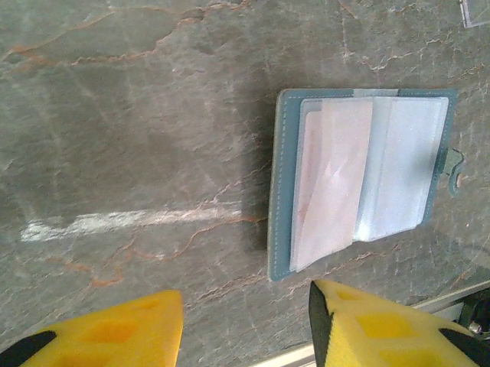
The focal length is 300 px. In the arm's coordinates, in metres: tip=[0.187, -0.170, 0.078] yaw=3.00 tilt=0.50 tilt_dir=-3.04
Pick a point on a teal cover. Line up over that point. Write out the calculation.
Teal cover: at (277, 191)
Where the gripper would land: (180, 213)
Error right in the picture ≈ 0.044 m
Error up in the picture ≈ 0.010 m
Picture right, in the arm's axes = (cos(yaw), sin(yaw)) = (cos(3.00), sin(3.00)) = (-0.990, 0.141)
Picture up, in the arm's axes = (-sin(yaw), cos(yaw)) = (-0.141, -0.990)
Move = error right × picture right + error up × picture up = 0.044 × (-0.990, 0.141) + 0.010 × (-0.141, -0.990) = (-0.045, -0.004) m
New position = tip + move = (0.187, -0.170) + (-0.045, -0.004) = (0.142, -0.174) m
Length of the move = √((-0.045)² + (-0.004)²) = 0.045 m
Lined up already (within 0.02 m)? 0.045 ≥ 0.02, so no
